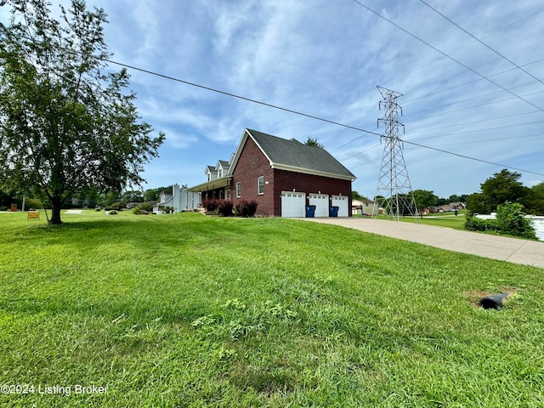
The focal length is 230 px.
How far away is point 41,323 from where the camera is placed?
2.32m

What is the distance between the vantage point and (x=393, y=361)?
77.2 inches

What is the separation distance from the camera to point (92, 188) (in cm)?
1044

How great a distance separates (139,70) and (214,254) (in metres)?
5.86

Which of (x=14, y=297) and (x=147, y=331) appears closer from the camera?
(x=147, y=331)

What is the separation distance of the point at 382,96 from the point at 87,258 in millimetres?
20928

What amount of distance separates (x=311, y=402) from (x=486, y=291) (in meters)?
4.02

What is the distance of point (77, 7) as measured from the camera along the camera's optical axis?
30.8 feet

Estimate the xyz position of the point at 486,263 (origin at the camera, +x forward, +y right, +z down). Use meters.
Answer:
(5.68, 5.41, 1.49)

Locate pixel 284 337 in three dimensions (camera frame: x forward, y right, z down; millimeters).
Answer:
(2271, 124, 1349)

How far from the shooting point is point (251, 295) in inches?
122

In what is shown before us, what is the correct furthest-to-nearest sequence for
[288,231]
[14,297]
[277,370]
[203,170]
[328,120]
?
[203,170]
[328,120]
[288,231]
[14,297]
[277,370]

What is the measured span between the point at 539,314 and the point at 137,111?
547 inches

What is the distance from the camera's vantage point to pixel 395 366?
73.8 inches

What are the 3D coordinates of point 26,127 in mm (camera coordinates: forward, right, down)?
(8164, -8880, -2755)

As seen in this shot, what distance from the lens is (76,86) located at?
31.3 ft

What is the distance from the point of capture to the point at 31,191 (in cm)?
909

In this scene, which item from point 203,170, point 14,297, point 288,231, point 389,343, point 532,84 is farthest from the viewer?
point 203,170

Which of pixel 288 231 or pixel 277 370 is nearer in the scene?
pixel 277 370

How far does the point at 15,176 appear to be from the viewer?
845 centimetres

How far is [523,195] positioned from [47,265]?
5760 cm

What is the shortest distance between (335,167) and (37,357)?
69.0 ft

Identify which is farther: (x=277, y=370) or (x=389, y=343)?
(x=389, y=343)
